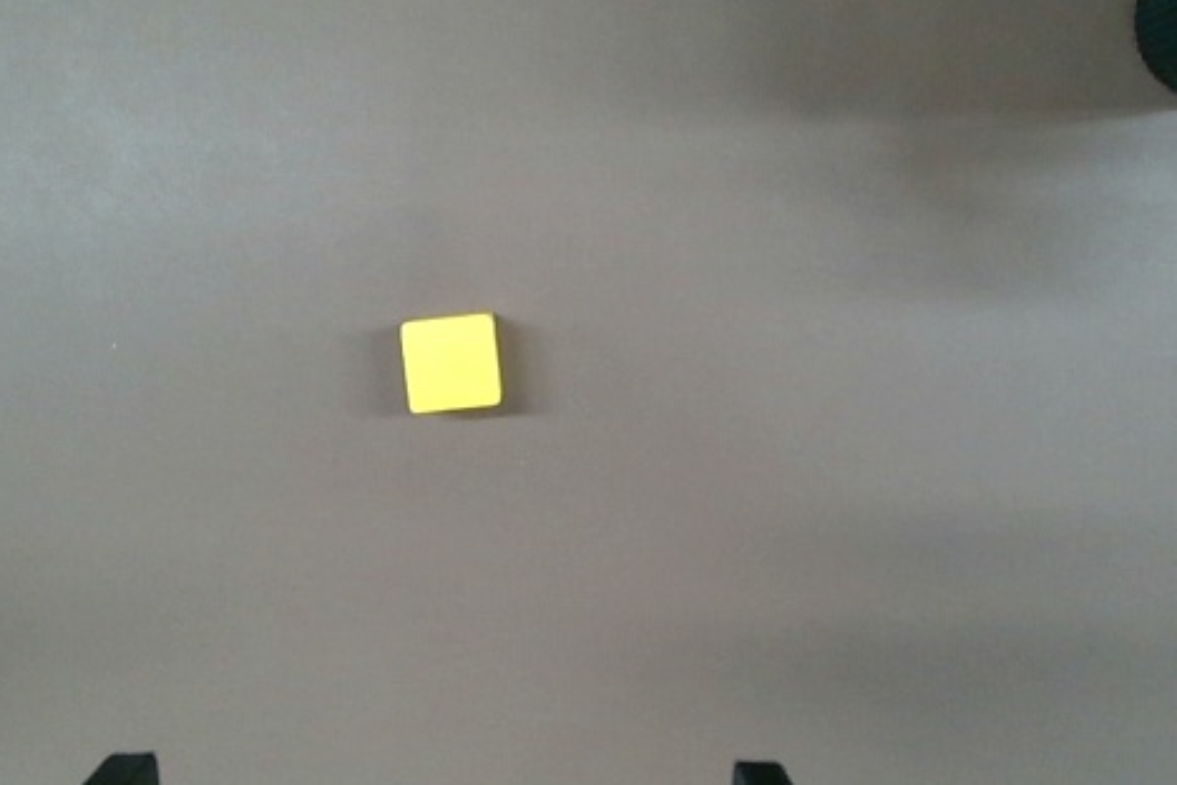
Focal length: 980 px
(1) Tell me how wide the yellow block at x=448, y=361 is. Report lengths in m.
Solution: 0.053m
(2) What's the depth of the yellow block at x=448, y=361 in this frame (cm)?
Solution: 52.3cm
